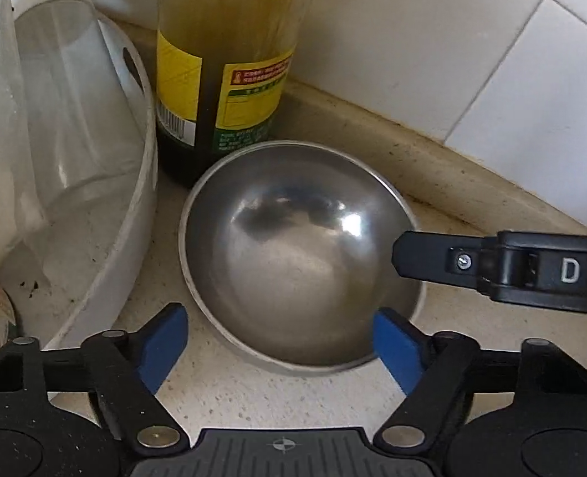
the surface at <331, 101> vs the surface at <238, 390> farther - the surface at <331, 101>
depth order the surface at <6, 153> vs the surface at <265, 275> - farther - the surface at <265, 275>
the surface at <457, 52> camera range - 20.1 centimetres
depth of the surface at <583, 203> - 24.9 centimetres
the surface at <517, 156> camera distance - 24.2 centimetres
